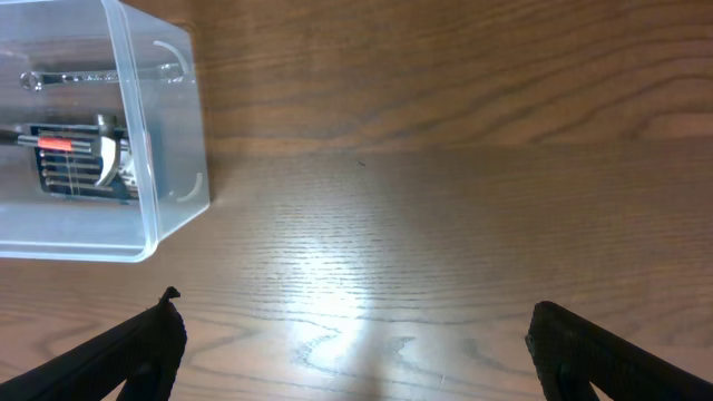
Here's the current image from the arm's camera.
how much further forward from fingertips to the container @ (62, 35)
(Unit: cm) No need to be exact. Just the number. -> 29
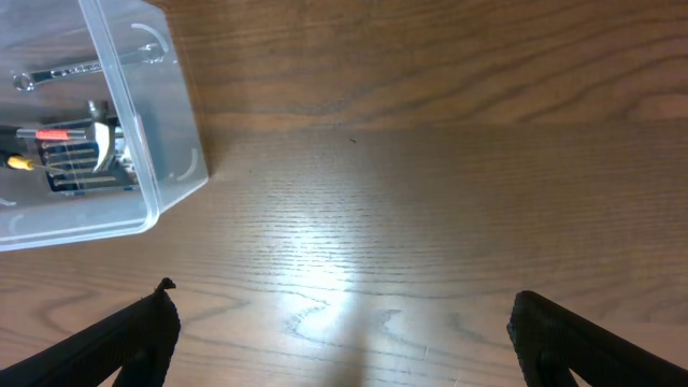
how much further forward from fingertips to the screwdriver @ (19, 166)
(Unit: cm) No need to be exact. Just the number. -> 27
